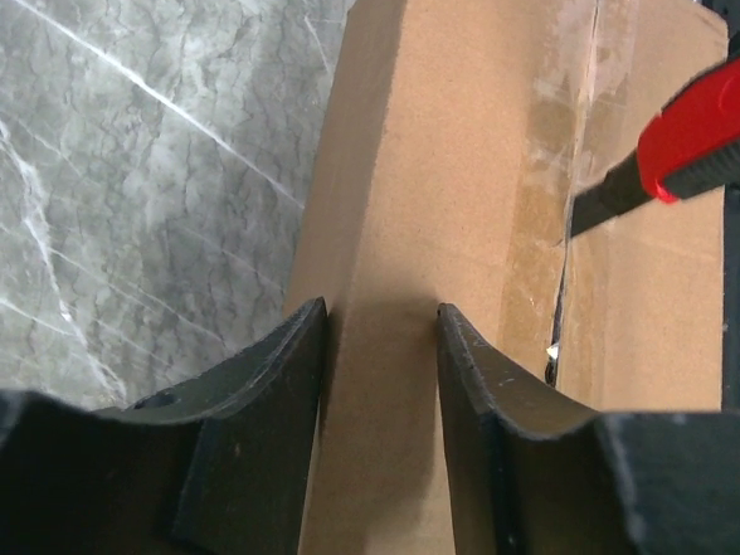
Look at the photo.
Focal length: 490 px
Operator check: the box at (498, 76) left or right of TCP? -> right
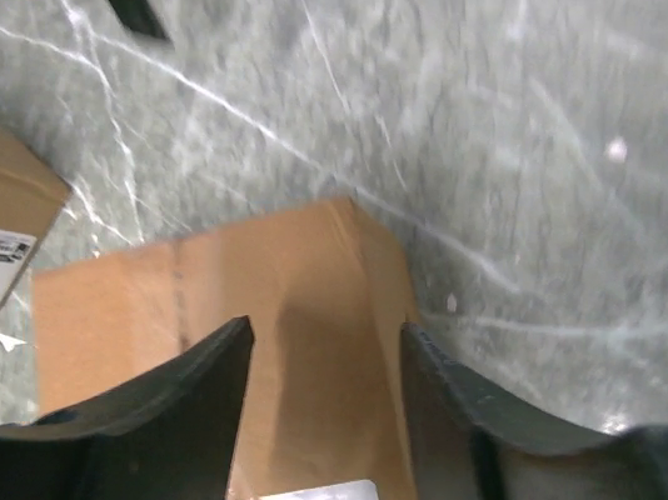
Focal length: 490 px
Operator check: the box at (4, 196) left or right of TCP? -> left
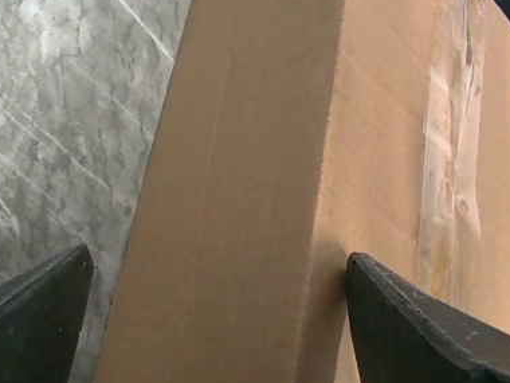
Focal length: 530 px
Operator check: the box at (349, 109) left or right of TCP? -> right
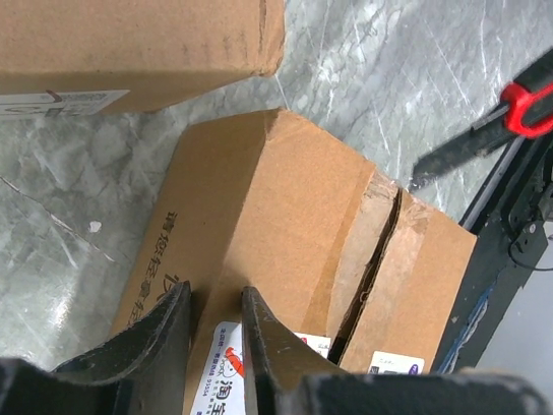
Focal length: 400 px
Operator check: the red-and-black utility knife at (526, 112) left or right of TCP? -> right
